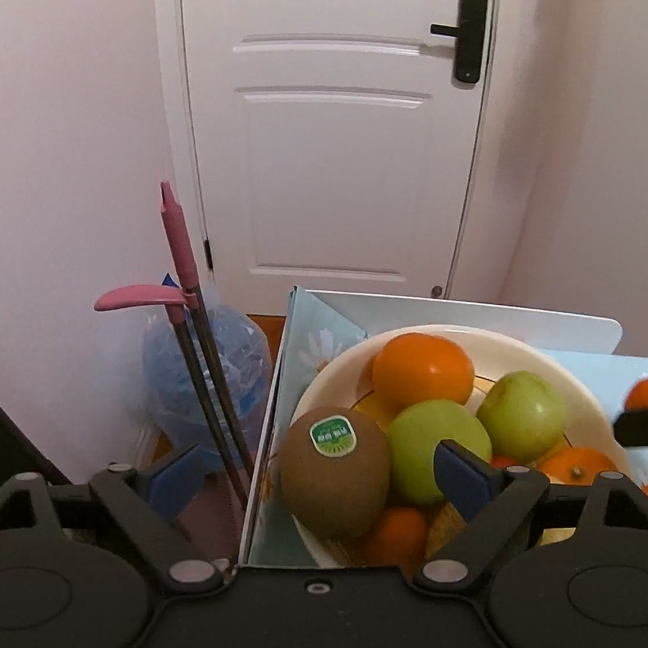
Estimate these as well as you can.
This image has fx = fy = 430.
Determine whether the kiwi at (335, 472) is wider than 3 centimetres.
Yes
